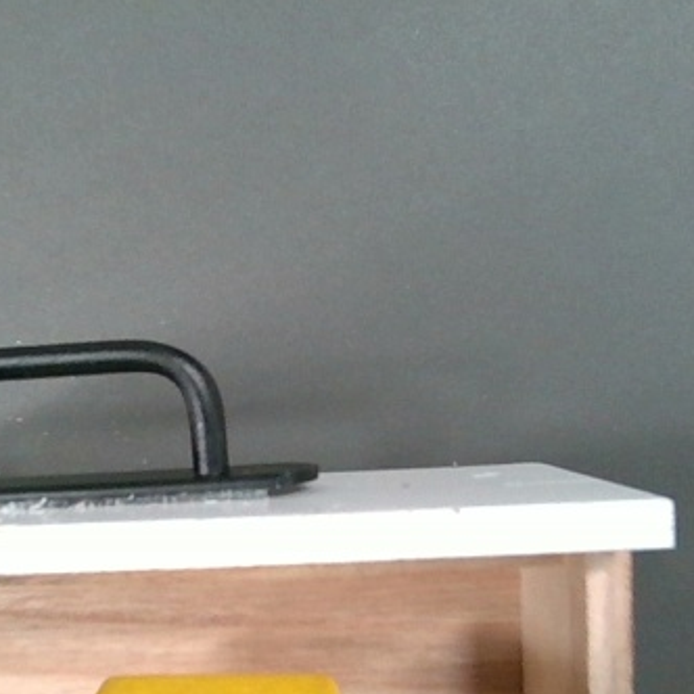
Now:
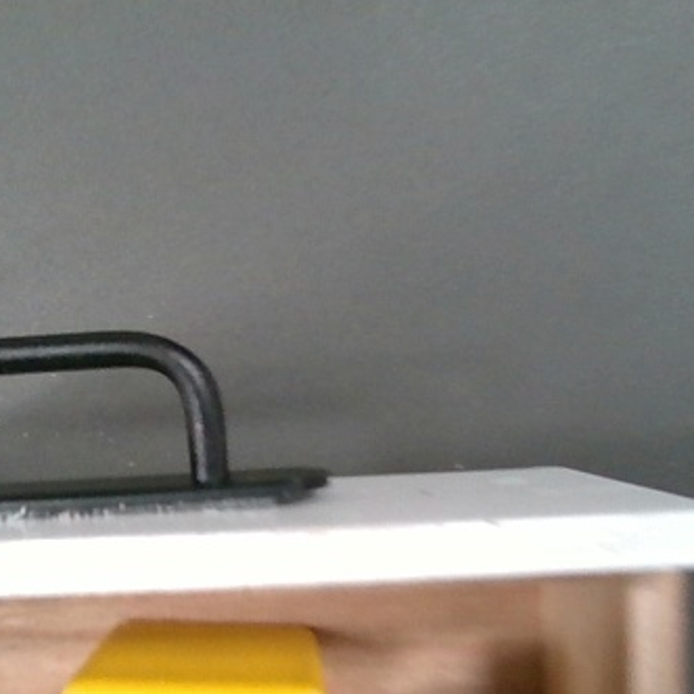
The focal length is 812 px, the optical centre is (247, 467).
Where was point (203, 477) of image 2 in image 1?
[205, 471]
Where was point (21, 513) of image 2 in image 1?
[42, 502]
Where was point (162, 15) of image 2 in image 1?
[173, 40]
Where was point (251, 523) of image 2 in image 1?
[245, 511]
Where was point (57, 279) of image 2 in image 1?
[75, 287]
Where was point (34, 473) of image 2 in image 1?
[54, 470]
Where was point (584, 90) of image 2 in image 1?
[573, 106]
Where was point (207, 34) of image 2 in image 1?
[216, 57]
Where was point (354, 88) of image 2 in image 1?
[354, 106]
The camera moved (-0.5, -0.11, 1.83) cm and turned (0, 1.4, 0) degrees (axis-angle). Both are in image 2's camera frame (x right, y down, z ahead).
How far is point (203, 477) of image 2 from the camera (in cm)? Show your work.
Match in image 1: (205, 471)
Lens distortion: small
Corrected for the turn = (205, 471) rotated by (0, -1.4, 0) degrees = (185, 471)
Disparity in x = 185 − 203 = -18 px
Pixels from centre = 185 − 247 = -62 px
Depth = (focal length × move right − pixels from centre × move ahead) ÷ disparity = (812 × (-0.5) − (-62) × 1.83) ÷ (-18) = (-406 − (-113.46)) ÷ (-18) = -292.54 ÷ (-18) = 16.3 cm
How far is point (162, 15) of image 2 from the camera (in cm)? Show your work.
Match in image 1: (173, 40)
Lens distortion: small
Corrected for the turn = (173, 40) rotated by (0, -1.4, 0) degrees = (153, 39)
Disparity in y = 39 − 15 = 24 px
Pixels from centre = 39 − 467 = -428 px
Depth = (focal length × move down − pixels from centre × move ahead) ÷ disparity = (812 × (-0.11) − (-428) × 1.83) ÷ 24 = (-89.32 − (-783.24)) ÷ 24 = 693.92 ÷ 24 = 28.9 cm
